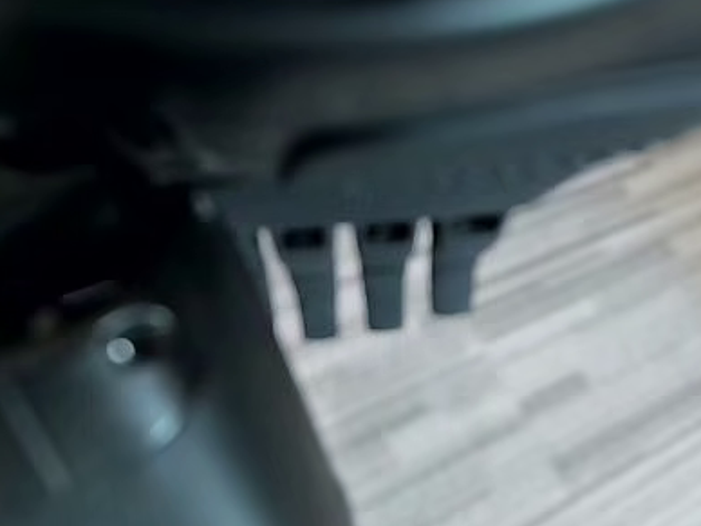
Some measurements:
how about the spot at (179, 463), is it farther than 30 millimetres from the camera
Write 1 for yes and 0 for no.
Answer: 1
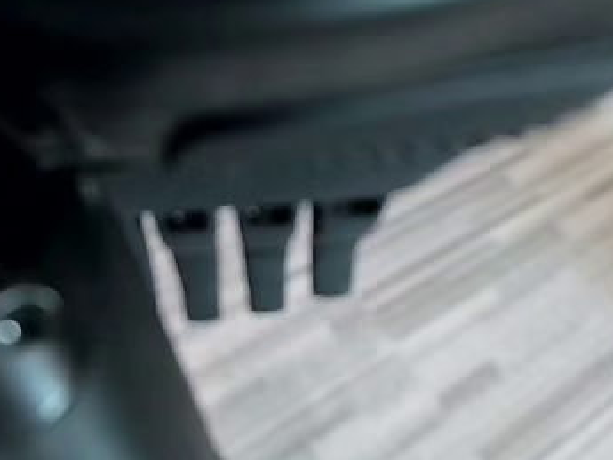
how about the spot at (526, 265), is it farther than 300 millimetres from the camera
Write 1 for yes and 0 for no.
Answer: 1
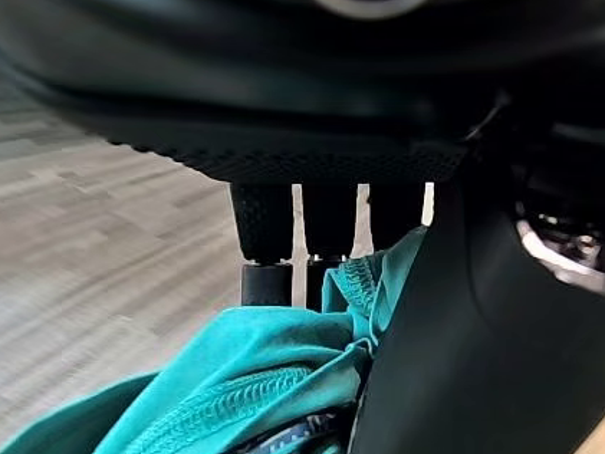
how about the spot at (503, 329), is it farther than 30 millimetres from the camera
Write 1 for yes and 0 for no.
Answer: 1
